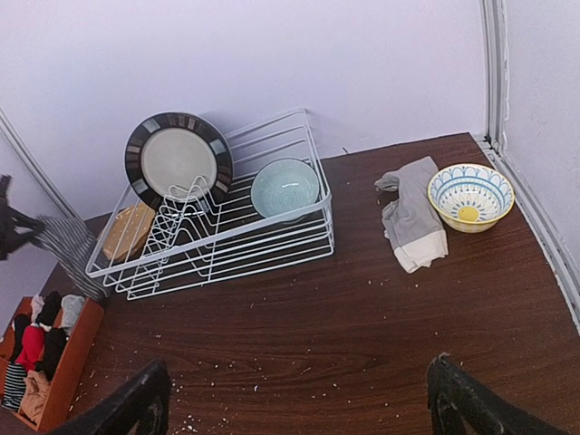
Input: how far away is the spot at (508, 290) from the camera in this shot
Output: About 306mm
Input: Measure how far the spot at (508, 290) and the spot at (275, 81) are from each other.
Output: About 514mm
Input: Which of the spot at (221, 154) and the spot at (224, 375) is at the front, depth-wise?
Output: The spot at (224, 375)
Input: camera to the spot at (275, 81) distance pls
Output: About 543mm
